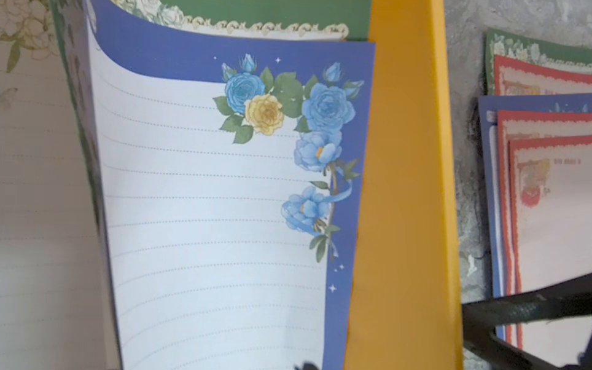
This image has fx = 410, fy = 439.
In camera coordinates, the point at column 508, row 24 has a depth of 33.0 centimeters.
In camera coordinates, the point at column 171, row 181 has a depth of 16.4 centimeters.
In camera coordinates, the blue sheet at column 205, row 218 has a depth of 17.4 centimeters.
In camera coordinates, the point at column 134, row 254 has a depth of 15.5 centimeters.
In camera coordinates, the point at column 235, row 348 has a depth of 18.3 centimeters.
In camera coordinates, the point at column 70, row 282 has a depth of 14.0 centimeters.
